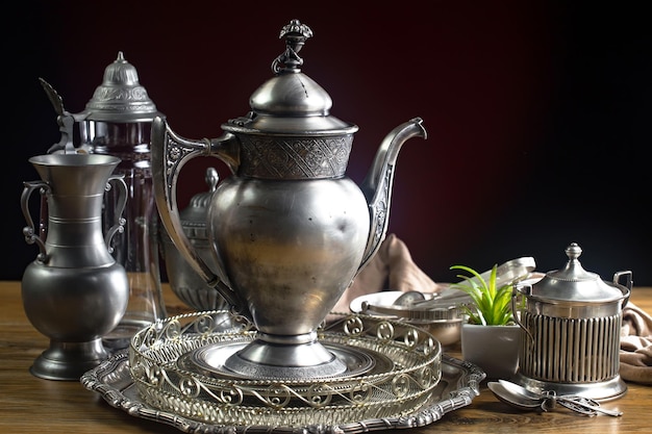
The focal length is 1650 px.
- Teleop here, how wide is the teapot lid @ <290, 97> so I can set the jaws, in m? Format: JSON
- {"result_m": 0.10}
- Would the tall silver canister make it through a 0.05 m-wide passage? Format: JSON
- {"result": false}
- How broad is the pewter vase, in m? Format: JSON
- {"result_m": 0.09}
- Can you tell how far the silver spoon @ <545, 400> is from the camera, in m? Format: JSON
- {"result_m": 1.43}
